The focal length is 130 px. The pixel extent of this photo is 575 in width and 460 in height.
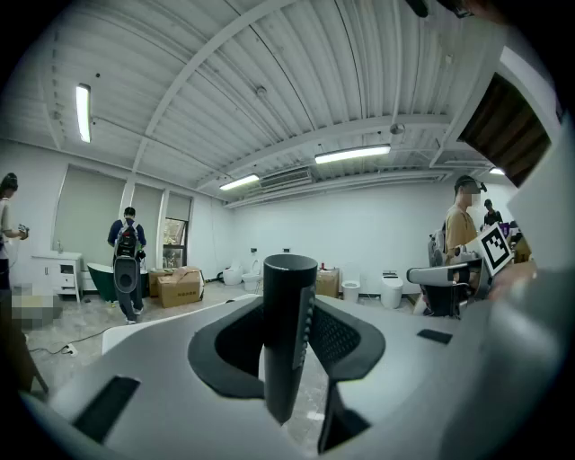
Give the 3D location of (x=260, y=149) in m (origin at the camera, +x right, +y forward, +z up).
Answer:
(-0.395, 2.166, 1.453)

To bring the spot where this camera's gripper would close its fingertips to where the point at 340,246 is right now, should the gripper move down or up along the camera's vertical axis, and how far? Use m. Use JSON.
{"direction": "down", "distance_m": 0.296}

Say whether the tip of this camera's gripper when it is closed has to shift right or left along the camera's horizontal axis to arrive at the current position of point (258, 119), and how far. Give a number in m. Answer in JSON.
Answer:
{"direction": "left", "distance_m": 0.347}

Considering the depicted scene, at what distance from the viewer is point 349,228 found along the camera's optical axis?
2879mm

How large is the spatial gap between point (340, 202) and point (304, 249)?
1.436m

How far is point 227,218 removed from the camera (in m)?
4.442

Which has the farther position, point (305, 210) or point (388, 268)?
point (305, 210)

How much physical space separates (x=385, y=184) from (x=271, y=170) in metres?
2.646

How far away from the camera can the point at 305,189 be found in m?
3.012

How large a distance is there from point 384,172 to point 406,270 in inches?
86.14

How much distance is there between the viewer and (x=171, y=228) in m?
2.970

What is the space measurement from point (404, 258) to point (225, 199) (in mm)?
5020

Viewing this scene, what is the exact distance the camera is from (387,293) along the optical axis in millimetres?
1936

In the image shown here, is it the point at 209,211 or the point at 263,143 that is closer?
the point at 263,143

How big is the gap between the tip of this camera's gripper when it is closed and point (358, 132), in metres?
2.213

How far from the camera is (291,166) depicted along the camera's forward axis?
2.575 metres

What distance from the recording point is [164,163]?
7.032ft

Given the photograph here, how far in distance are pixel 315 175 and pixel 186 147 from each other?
279.3cm

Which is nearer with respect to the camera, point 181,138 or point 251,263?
point 181,138

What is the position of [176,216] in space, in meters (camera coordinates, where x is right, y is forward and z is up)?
(-2.842, 3.045, 0.409)

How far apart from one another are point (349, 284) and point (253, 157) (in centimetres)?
297.5

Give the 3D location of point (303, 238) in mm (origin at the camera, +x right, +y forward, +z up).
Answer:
(499, 3364, -181)

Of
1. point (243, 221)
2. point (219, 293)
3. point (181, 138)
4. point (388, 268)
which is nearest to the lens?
point (181, 138)

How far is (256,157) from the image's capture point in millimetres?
2205

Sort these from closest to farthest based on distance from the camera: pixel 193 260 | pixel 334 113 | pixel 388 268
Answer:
pixel 334 113 → pixel 388 268 → pixel 193 260

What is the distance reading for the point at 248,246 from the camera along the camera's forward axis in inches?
163.17

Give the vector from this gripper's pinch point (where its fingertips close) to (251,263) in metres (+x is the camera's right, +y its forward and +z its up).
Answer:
(-0.996, 3.911, -0.941)
